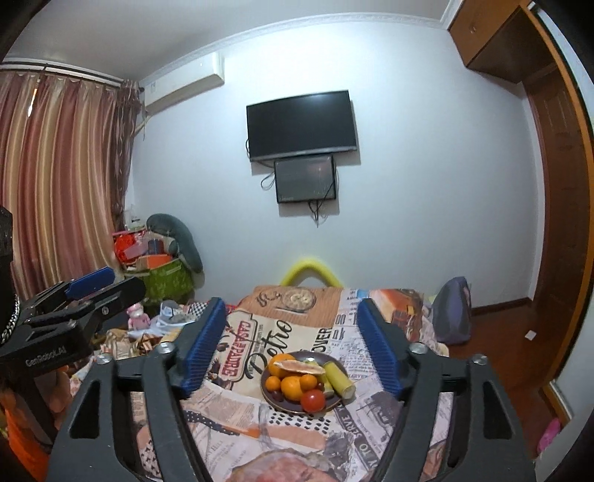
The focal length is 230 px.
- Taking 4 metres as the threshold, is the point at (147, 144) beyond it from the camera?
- No
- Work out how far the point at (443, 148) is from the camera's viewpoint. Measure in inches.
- 48.3 inches
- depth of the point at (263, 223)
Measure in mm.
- 1635 millimetres
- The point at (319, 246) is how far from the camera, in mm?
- 1578 millimetres
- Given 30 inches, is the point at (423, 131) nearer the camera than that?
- No
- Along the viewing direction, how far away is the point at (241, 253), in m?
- 1.719 metres
